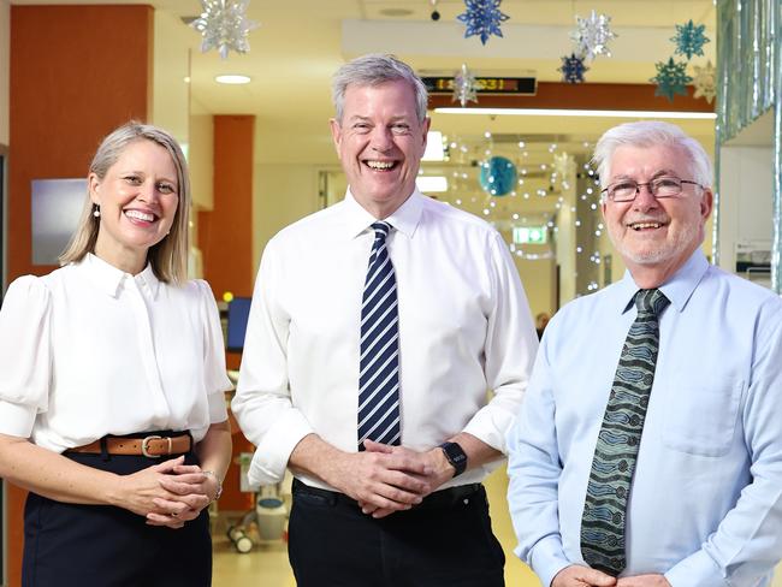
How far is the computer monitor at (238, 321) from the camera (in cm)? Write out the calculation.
Edges: (240, 297), (233, 350)
Actual size ≈ 34.8 cm
Apparent size = √((240 − 233)² + (350 − 297)²) = 53 px
Focal length ≈ 1150 px
Depth = focal length × actual size / apparent size = 1150 × 34.8 / 53 = 755.1 cm
